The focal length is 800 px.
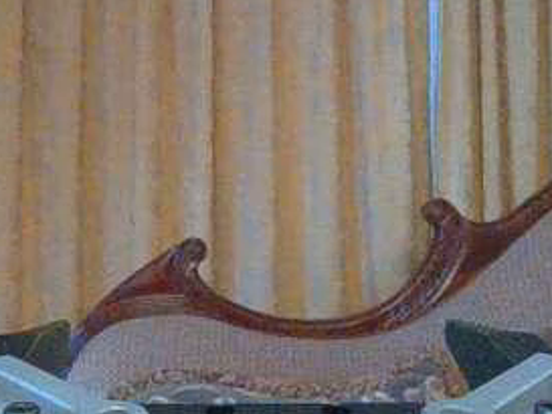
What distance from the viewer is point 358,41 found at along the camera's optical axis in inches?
88.92

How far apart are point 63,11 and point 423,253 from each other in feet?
4.018

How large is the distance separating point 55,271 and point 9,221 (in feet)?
0.636

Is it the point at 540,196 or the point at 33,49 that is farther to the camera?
the point at 33,49

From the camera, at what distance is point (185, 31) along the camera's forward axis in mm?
2209

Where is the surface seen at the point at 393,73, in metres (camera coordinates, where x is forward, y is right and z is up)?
(2.267, 0.330, 0.381)

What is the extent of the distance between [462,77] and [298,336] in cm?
96.8

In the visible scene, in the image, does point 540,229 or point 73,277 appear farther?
point 73,277

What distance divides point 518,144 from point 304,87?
0.656 m

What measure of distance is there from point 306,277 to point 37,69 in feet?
3.174

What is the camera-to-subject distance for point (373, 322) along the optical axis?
1.789m

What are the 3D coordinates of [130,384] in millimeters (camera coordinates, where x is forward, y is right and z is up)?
(1515, -277, -335)

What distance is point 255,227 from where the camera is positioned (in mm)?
2277

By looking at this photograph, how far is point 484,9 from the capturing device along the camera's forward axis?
2316 millimetres

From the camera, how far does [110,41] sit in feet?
7.186

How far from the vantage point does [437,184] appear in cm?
228.1

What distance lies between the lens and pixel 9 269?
2221 mm

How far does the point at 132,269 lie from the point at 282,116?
605 mm

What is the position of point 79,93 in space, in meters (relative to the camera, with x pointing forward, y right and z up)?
(2.196, -0.553, 0.319)

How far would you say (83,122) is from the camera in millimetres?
2203
